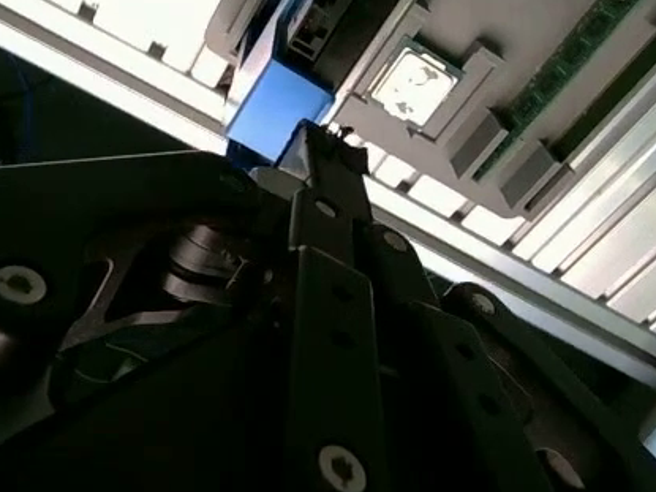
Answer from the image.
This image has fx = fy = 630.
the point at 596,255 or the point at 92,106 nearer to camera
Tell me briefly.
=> That's the point at 596,255.
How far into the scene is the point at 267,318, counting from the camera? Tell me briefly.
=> Approximately 9.4 centimeters.
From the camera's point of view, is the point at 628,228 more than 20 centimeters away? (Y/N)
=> Y
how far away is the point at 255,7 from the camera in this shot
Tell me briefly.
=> Roughly 27.7 centimeters.
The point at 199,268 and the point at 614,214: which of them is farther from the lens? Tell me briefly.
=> My answer is the point at 614,214.
